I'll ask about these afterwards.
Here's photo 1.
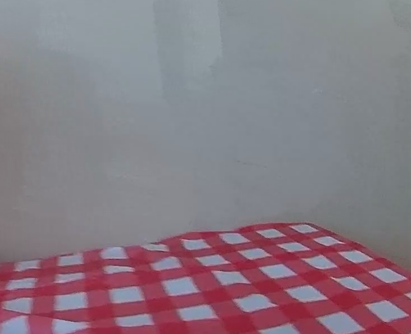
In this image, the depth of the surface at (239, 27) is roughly 0.604 m.
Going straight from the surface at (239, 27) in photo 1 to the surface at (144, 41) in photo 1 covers 0.146 m.
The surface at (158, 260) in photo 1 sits 0.488 m from the camera.
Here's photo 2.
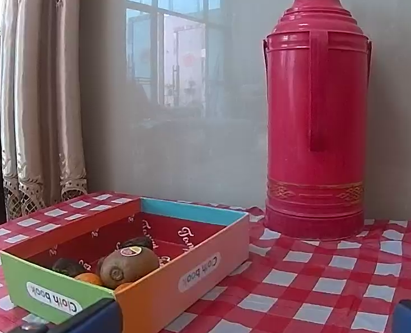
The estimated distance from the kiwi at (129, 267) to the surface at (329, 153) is 0.310 m.
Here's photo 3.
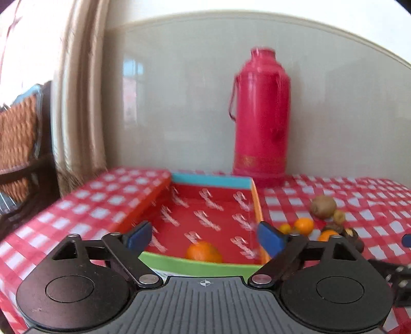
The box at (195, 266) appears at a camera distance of 0.156 m.
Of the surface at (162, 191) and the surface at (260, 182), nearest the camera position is the surface at (162, 191).
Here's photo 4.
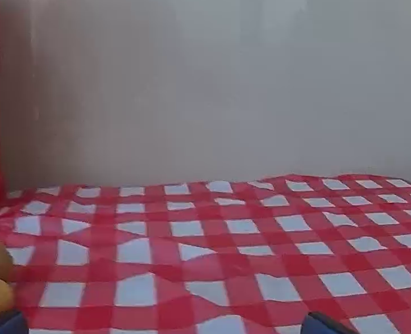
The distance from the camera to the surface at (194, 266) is 0.340 m.
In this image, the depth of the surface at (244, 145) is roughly 0.595 m.
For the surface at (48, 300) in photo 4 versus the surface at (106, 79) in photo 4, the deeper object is the surface at (106, 79) in photo 4.
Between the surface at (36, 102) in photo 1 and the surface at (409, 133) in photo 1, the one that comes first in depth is the surface at (36, 102) in photo 1.
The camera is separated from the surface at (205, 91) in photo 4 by 0.571 m.
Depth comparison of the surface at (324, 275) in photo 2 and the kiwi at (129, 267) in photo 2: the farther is the surface at (324, 275) in photo 2.
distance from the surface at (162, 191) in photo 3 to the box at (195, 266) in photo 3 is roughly 0.214 m
